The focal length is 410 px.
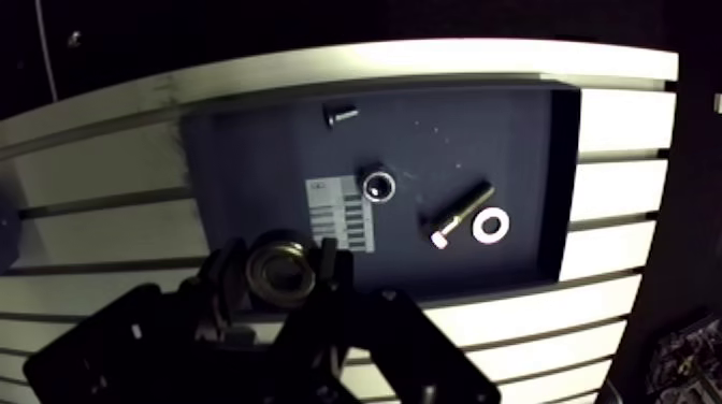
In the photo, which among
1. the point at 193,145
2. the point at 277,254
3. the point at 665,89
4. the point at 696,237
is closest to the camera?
the point at 277,254

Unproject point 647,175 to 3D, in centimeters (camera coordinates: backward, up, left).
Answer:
(-24.3, 2.7, -21.0)

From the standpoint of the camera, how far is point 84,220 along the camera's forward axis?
0.244 m

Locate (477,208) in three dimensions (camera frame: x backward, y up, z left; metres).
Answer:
(-0.241, 0.003, -0.072)

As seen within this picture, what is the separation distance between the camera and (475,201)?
23.1cm

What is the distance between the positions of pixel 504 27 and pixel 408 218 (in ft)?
0.430

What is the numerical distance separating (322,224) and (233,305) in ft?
0.329

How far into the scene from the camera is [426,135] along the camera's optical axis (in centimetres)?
22.2

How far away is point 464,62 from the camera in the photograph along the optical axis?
0.211 m

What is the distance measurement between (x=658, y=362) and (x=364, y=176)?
7.320 feet

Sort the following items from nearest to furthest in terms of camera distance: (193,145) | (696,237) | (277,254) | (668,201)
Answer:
(277,254) < (193,145) < (668,201) < (696,237)

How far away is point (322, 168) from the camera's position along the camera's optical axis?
0.749 ft

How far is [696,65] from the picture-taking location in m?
1.081

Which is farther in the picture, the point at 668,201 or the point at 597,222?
the point at 668,201

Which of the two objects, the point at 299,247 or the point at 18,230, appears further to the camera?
the point at 18,230

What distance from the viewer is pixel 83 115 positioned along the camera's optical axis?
0.212 metres

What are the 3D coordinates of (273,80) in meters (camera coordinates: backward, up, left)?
(-0.212, 0.072, 0.045)

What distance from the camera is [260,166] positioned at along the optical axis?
0.743ft

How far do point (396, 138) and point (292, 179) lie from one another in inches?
2.47

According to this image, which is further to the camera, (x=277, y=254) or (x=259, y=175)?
(x=259, y=175)

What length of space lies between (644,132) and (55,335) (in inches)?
19.89

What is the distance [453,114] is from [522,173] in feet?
0.189

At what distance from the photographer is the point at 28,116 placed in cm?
20.9
